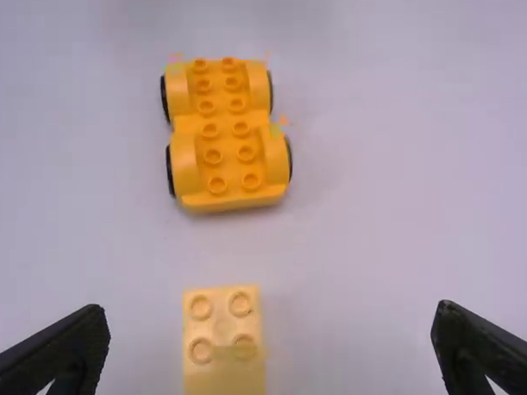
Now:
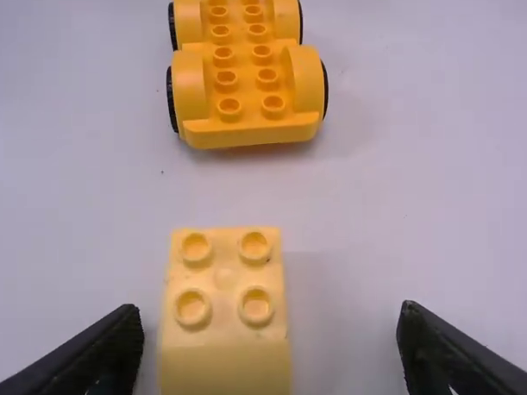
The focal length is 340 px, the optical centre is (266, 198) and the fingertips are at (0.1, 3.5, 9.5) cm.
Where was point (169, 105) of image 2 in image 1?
[168, 178]
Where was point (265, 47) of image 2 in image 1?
[243, 122]
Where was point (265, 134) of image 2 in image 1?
[245, 202]
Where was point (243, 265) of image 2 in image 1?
[233, 316]
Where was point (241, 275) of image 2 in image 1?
[232, 324]
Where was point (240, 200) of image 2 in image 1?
[226, 250]
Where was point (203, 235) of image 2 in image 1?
[204, 295]
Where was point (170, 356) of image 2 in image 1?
[187, 381]
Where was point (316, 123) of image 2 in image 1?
[284, 191]
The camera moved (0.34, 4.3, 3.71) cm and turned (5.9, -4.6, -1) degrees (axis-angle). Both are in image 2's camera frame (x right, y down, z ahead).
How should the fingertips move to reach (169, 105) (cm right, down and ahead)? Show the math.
Match in image 1: (168, 178)
Lens distortion: small
Without the rotation = (168, 178) rotated by (-5.9, 4.6, 1) degrees = (197, 212)
Shift in y = 212 - 105 = 107 px
Pixels from centre = 212 - 198 = 14 px
Depth = (focal length * move down - pixels from centre * move ahead) / shift = (340 * 4.3 - 14 * 3.71) / 107 = (1462 - 51.94) / 107 = 1410.06 / 107 = 13.2 cm
Right of the camera = (x - centre x) * depth / focal length = (169 - 266) * 13.2 / 340 = -3.8 cm
Down from the camera = (y - centre y) * depth / focal length = (105 - 198) * 13.2 / 340 = -3.6 cm
From the fingertips = (right, down, depth) - fingertips = (-3.8, -3.6, 13.2) - (0.1, 3.5, 9.5) = (-3.9, -7.1, 3.7) cm
Would the fingertips close on that exact spot? no
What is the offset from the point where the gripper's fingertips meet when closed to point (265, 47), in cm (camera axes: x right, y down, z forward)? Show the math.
Match in image 1: (243, 122)
Lens distortion: small
Without the rotation = (243, 122) rotated by (-5.9, 4.6, 1) degrees = (272, 158)
Shift in y = 158 - 47 = 111 px
Pixels from centre = 158 - 198 = -40 px
Depth = (focal length * move down - pixels from centre * move ahead) / shift = (340 * 4.3 - (-40) * 3.71) / 111 = (1462 - (-148.4)) / 111 = 1610.4 / 111 = 14.5 cm
Right of the camera = (x - centre x) * depth / focal length = (265 - 266) * 14.5 / 340 = 0.0 cm
Down from the camera = (y - centre y) * depth / focal length = (47 - 198) * 14.5 / 340 = -6.4 cm
From the fingertips = (right, down, depth) - fingertips = (0.0, -6.4, 14.5) - (0.1, 3.5, 9.5) = (-0.1, -9.9, 5.0) cm
Would the fingertips close on that exact spot? no
